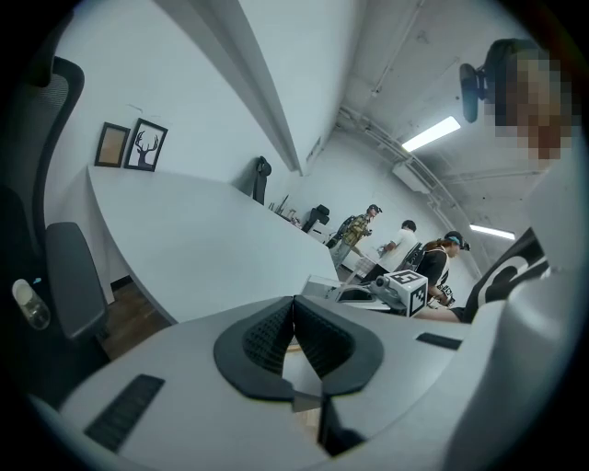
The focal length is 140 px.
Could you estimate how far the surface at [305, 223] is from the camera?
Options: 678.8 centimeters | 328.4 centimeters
328.4 centimeters
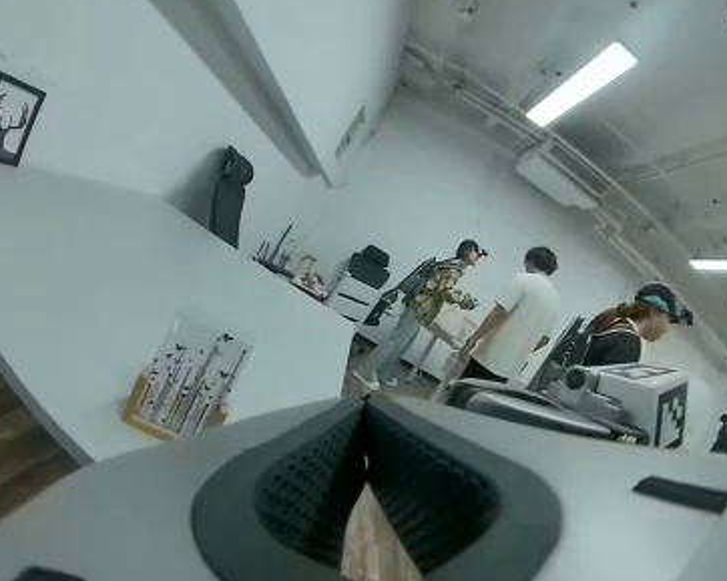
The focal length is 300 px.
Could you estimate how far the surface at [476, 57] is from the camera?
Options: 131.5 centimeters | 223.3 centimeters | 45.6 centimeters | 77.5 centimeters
223.3 centimeters
